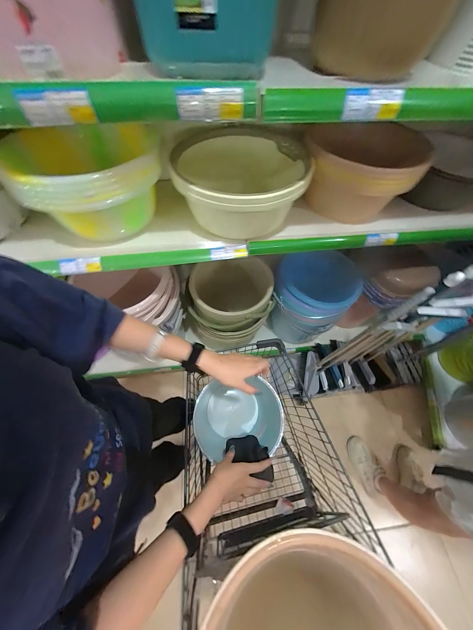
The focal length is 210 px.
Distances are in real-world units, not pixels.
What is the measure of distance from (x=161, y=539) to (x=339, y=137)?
1.037m

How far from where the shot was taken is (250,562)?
0.314 meters

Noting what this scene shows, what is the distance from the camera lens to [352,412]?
137.5 cm

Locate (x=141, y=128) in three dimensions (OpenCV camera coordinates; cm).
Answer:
(-23.1, -45.4, 51.6)

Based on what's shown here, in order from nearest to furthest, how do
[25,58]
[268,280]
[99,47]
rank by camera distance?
[25,58] → [99,47] → [268,280]

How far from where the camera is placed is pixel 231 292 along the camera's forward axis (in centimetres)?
119.8

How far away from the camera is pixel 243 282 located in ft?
3.807

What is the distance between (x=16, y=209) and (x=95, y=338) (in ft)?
1.651

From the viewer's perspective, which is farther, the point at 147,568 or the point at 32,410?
the point at 147,568

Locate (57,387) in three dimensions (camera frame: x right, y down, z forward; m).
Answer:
(-0.185, 0.075, 0.219)

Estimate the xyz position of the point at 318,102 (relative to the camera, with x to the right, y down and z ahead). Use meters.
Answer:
(0.133, -0.347, 0.345)

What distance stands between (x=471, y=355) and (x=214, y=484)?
1.376 meters

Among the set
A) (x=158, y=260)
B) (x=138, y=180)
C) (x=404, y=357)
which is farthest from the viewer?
(x=404, y=357)

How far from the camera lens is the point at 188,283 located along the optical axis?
2.960 ft

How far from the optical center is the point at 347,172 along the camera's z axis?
0.538 metres

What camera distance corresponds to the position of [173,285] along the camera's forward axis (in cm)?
84.8

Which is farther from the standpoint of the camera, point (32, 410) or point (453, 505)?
point (453, 505)

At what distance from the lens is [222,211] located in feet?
1.596

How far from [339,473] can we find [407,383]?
106.0cm

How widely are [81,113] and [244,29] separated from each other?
25.4 cm

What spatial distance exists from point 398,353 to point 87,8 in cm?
168.2

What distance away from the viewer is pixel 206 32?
29.1 cm

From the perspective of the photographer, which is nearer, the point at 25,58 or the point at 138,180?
the point at 25,58
